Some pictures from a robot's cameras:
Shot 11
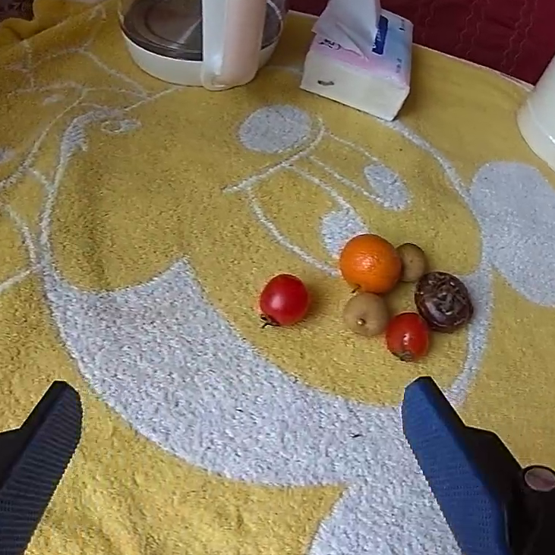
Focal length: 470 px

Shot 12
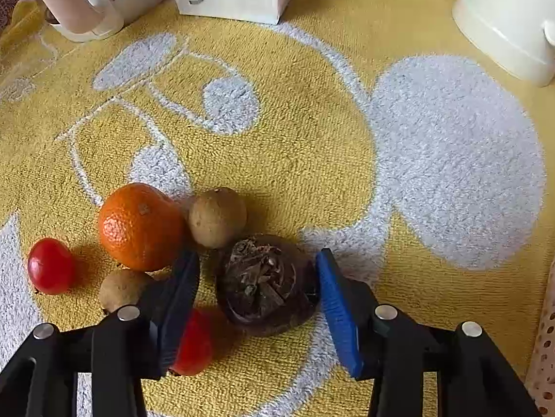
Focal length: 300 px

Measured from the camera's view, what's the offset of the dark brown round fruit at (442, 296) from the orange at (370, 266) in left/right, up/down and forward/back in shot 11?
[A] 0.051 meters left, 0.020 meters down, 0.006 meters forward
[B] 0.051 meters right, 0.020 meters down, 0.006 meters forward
[B] 0.051 meters right, 0.020 meters down, 0.006 meters forward
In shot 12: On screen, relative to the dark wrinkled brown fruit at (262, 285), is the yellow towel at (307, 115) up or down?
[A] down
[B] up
[B] up
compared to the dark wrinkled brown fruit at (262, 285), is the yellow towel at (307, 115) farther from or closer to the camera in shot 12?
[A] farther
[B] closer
[A] farther
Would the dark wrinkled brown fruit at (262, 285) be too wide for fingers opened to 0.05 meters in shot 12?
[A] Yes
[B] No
[B] No
